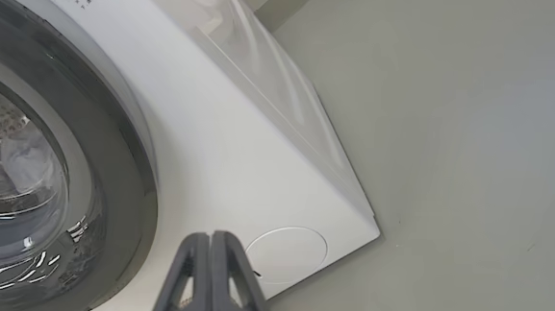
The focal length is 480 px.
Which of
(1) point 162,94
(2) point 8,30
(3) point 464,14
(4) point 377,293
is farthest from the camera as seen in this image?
(3) point 464,14

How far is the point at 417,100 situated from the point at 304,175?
11.64 inches

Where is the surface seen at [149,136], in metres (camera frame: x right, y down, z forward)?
(-0.120, -0.018, 0.429)

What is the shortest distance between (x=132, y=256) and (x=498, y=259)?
369 mm

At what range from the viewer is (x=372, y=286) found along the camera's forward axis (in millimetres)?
574

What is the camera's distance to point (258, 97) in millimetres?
459

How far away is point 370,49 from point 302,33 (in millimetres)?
246

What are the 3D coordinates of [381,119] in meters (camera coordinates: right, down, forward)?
(0.150, -0.054, 0.746)

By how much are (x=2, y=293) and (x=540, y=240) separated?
575 millimetres

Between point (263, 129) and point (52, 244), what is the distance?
0.870ft

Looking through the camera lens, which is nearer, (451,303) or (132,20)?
(132,20)

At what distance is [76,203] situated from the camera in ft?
1.459

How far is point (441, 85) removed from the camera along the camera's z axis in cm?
71.2

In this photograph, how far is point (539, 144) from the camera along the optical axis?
1.837 feet

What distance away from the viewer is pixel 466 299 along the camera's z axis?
50.1 centimetres

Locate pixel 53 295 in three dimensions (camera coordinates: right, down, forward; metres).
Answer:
(-0.259, 0.162, 0.506)

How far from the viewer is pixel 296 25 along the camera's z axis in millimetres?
1121

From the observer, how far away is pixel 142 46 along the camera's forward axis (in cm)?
38.3

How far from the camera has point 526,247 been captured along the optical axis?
1.633ft

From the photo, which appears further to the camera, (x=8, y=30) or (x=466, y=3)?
(x=466, y=3)

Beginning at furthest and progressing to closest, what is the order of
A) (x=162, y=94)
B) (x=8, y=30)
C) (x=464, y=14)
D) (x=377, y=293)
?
(x=464, y=14) → (x=377, y=293) → (x=162, y=94) → (x=8, y=30)

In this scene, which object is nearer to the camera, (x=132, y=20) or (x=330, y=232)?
(x=132, y=20)

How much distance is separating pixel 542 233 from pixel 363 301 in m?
0.194
